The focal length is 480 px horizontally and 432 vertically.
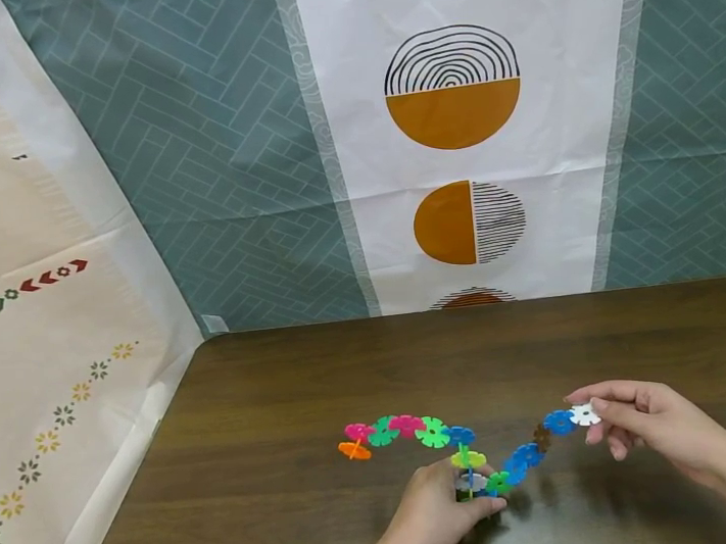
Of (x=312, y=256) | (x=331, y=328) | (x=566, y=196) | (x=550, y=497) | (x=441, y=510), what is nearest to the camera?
(x=441, y=510)

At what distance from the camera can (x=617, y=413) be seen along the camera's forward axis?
407 millimetres

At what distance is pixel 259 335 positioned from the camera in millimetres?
810

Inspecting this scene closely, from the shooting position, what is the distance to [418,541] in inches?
15.79

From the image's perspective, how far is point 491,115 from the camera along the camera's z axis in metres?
0.557

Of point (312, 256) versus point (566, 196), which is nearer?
point (566, 196)

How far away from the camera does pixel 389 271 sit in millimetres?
702

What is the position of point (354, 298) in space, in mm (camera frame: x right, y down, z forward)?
(-12, 46, 758)

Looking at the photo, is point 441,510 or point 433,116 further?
point 433,116

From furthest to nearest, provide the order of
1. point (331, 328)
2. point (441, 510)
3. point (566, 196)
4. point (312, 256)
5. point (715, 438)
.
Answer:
point (331, 328)
point (312, 256)
point (566, 196)
point (441, 510)
point (715, 438)

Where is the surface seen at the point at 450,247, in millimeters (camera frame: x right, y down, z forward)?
(124, -39, 669)

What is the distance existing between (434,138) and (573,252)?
27.3cm

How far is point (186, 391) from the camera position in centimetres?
74.3

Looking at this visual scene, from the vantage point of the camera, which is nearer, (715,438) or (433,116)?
(715,438)

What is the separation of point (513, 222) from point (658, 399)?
323mm

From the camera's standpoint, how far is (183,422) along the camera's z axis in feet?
2.272

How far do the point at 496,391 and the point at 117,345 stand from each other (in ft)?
1.704

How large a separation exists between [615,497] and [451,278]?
1.211 ft

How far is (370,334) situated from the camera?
0.756 metres

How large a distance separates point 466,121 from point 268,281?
0.376 m

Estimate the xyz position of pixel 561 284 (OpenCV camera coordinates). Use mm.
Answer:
(303, 22, 706)

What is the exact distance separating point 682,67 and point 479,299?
0.418 meters

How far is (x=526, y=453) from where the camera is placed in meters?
0.453
